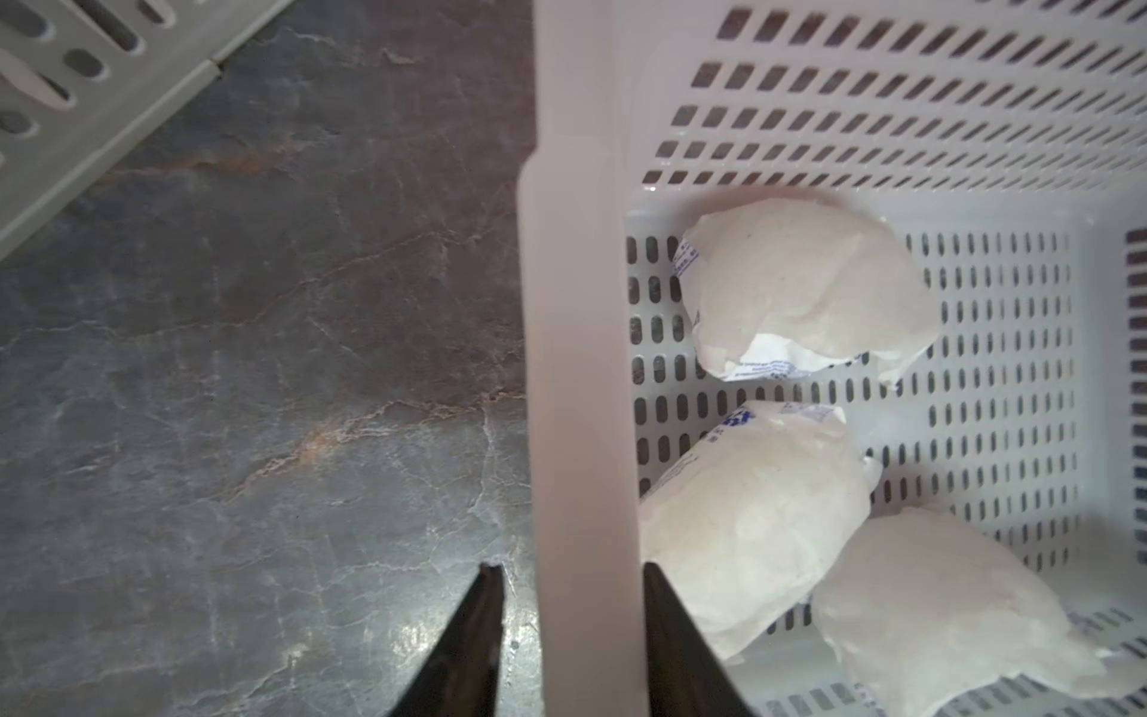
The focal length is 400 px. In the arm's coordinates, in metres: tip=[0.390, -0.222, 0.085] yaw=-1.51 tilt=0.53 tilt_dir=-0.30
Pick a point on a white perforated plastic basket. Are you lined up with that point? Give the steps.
White perforated plastic basket: at (957, 118)
Where the gripper would land: (569, 583)
Gap right in the image ≈ 0.138 m
Gap up in the image ≈ 0.127 m
Image right, in the arm's axes = (cos(yaw), sin(yaw)) = (cos(-1.51), sin(-1.51)) = (0.061, -0.998)
Image up, in the arm's axes = (-sin(yaw), cos(yaw)) = (0.998, 0.061)
Move = gap right · image right + gap up · image up = 0.138 · (0.061, -0.998) + 0.127 · (0.998, 0.061) = (0.135, -0.130) m
New position = tip + move = (0.390, -0.222) + (0.135, -0.130) = (0.525, -0.352) m
Length of the move = √(0.135² + (-0.130)²) = 0.187 m
Lined up (within 0.02 m)? 0.187 ≥ 0.02, so no
